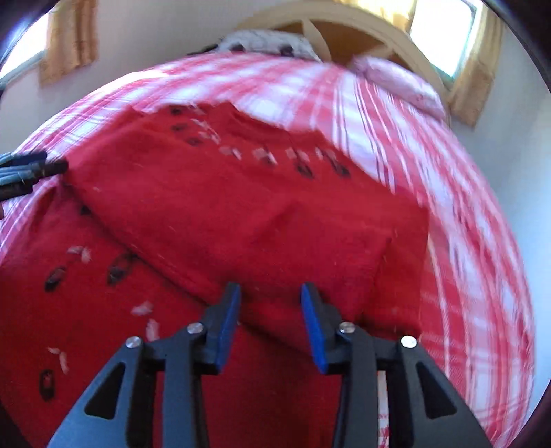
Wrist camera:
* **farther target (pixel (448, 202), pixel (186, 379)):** pixel (448, 202)
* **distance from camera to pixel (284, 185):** 19 centimetres
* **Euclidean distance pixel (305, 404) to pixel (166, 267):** 12 centimetres
